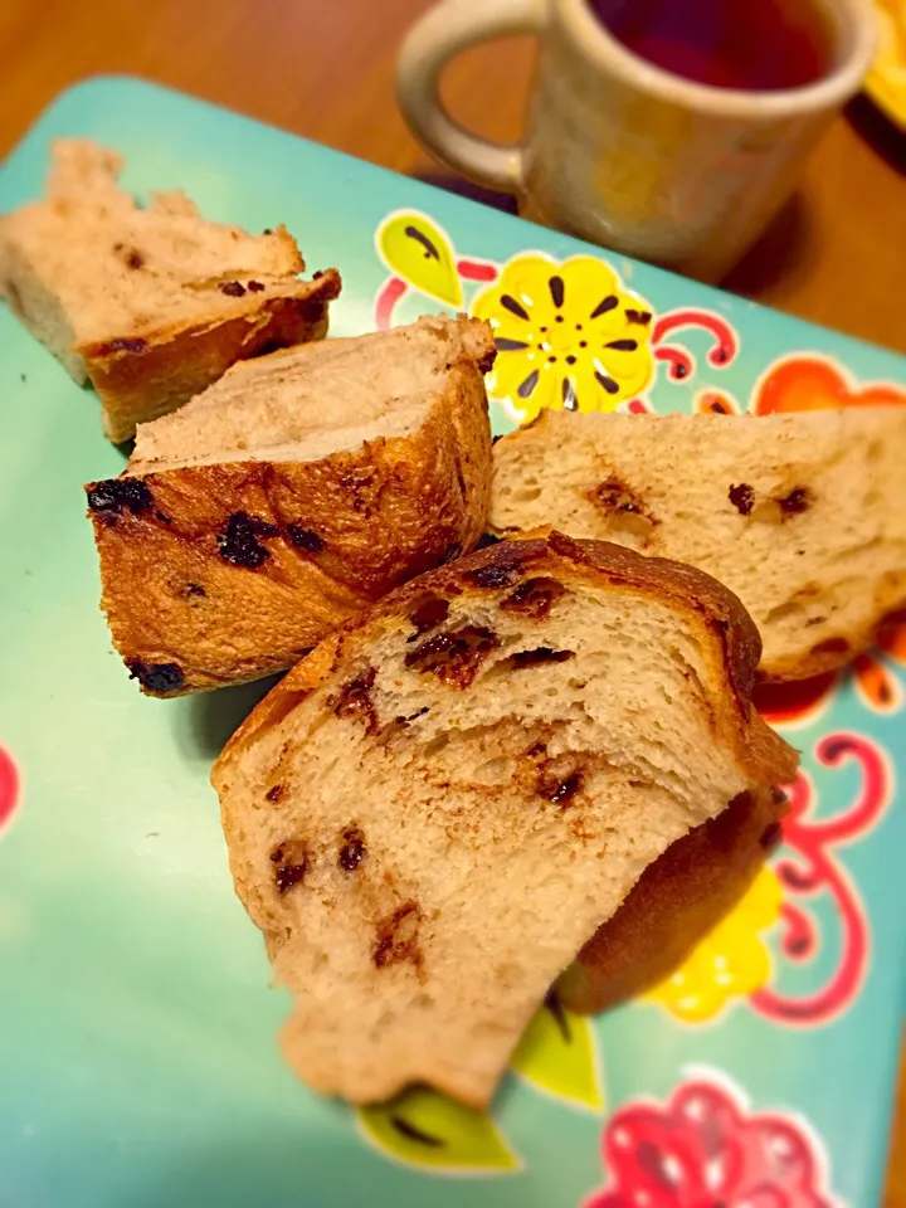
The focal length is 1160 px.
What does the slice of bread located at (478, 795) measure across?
73 mm
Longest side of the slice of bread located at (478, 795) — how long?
105 mm
